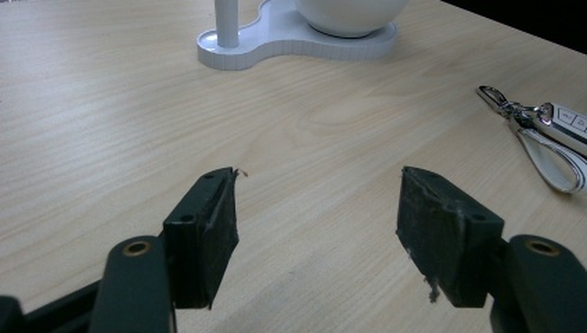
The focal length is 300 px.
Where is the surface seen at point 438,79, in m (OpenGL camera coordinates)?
(0.149, 0.090, -0.309)

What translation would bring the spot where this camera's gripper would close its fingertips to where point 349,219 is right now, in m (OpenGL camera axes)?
(0.023, -0.023, -0.060)

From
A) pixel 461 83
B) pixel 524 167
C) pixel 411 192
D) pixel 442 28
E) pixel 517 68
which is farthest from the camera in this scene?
pixel 442 28

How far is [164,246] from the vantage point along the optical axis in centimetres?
6.8

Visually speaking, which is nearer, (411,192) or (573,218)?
(411,192)

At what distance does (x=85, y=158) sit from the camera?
7.16 inches

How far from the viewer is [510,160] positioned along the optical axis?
229 mm

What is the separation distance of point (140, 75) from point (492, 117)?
311 millimetres

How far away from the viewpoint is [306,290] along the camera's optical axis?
0.466 ft

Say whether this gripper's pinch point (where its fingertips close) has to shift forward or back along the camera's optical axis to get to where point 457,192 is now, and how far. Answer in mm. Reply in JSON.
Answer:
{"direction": "back", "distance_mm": 31}

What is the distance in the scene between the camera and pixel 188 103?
23.3cm

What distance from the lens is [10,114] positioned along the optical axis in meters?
0.201

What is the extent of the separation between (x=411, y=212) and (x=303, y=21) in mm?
303

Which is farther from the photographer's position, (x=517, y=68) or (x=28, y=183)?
(x=517, y=68)

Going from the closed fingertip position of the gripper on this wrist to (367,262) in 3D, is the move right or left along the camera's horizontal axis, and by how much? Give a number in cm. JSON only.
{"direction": "right", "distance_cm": 2.9}

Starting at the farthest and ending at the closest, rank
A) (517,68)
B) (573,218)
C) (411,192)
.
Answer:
(517,68), (573,218), (411,192)

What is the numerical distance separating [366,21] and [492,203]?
201 mm

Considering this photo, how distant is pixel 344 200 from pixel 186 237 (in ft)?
0.417

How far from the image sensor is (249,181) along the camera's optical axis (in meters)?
0.185

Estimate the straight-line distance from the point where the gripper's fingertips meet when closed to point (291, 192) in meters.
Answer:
0.071

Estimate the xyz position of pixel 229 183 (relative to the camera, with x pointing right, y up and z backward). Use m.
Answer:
(-0.020, -0.005, -0.094)

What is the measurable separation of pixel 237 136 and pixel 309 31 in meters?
0.173

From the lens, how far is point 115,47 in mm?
281

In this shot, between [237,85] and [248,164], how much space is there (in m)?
0.096

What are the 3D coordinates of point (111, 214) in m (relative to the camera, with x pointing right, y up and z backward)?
(-0.096, -0.025, -0.158)

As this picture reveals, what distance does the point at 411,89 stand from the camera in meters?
0.289
